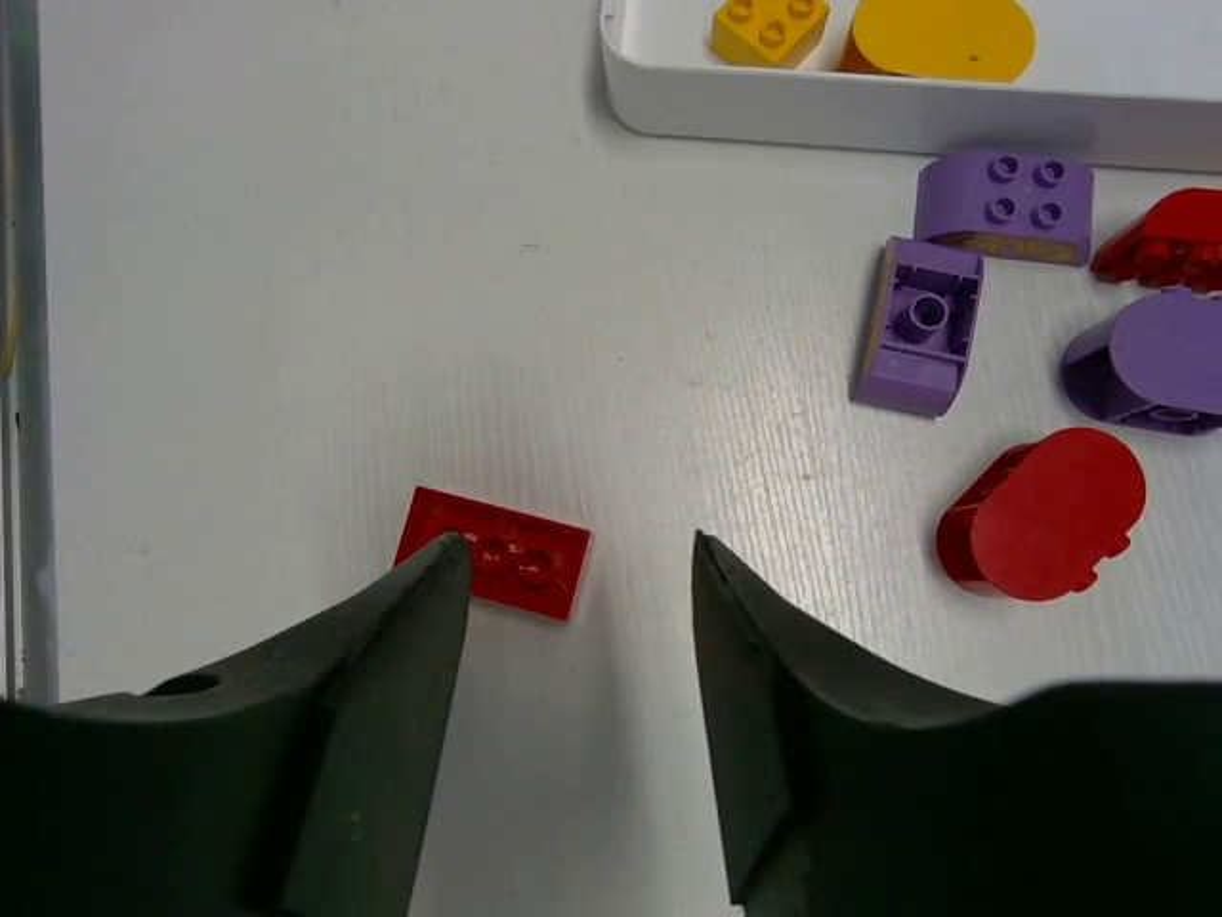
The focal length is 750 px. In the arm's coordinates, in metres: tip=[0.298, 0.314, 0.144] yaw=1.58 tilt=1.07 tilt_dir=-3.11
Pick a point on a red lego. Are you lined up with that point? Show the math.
Red lego: at (527, 558)
Where the gripper would land if it went straight down: (607, 578)
Error right in the image ≈ -0.027 m
Error up in the image ≈ 0.006 m
Image right, in the arm's axes = (cos(yaw), sin(yaw)) = (cos(1.58), sin(1.58)) = (-0.009, 1.000)
Image up, in the arm's axes = (-sin(yaw), cos(yaw)) = (-1.000, -0.009)
Move = error right · image right + error up · image up = -0.027 · (-0.009, 1.000) + 0.006 · (-1.000, -0.009) = (-0.006, -0.027) m
Target = tip + move = (0.298, 0.314) + (-0.006, -0.027) = (0.292, 0.287) m
Distance to move = √((-0.006)² + (-0.027)²) = 0.028 m
Lined up (within 0.02 m)? 0.028 ≥ 0.02, so no
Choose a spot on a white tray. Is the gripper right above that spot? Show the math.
White tray: at (1135, 109)
Where the gripper would land if it went straight down: (607, 578)
Error right in the image ≈ 0.179 m
Error up in the image ≈ 0.156 m
Image right, in the arm's axes = (cos(yaw), sin(yaw)) = (cos(1.58), sin(1.58)) = (-0.009, 1.000)
Image up, in the arm's axes = (-sin(yaw), cos(yaw)) = (-1.000, -0.009)
Move = error right · image right + error up · image up = 0.179 · (-0.009, 1.000) + 0.156 · (-1.000, -0.009) = (-0.158, 0.178) m
Target = tip + move = (0.298, 0.314) + (-0.158, 0.178) = (0.140, 0.492) m
Distance to move = √((-0.158)² + 0.178²) = 0.238 m
Lined up (within 0.02 m)? 0.238 ≥ 0.02, so no
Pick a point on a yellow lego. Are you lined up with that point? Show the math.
Yellow lego: at (757, 33)
Where the gripper would land if it went straight down: (607, 578)
Error right in the image ≈ 0.056 m
Error up in the image ≈ 0.201 m
Image right, in the arm's axes = (cos(yaw), sin(yaw)) = (cos(1.58), sin(1.58)) = (-0.009, 1.000)
Image up, in the arm's axes = (-sin(yaw), cos(yaw)) = (-1.000, -0.009)
Move = error right · image right + error up · image up = 0.056 · (-0.009, 1.000) + 0.201 · (-1.000, -0.009) = (-0.202, 0.054) m
Target = tip + move = (0.298, 0.314) + (-0.202, 0.054) = (0.096, 0.368) m
Distance to move = √((-0.202)² + 0.054²) = 0.209 m
Lined up (within 0.02 m)? 0.209 ≥ 0.02, so no
